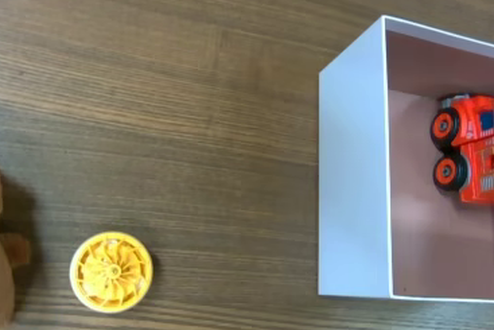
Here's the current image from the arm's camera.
A person facing toward the camera: which side of the red toy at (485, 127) is the yellow disc on for them, right or left?
Answer:
right
Suppose the camera faces due south. Is the red toy on the west or east side of the yellow disc?
Answer:
west
Scanning the photo from top to bottom, do you reach the red toy before the yellow disc?
Answer:
yes
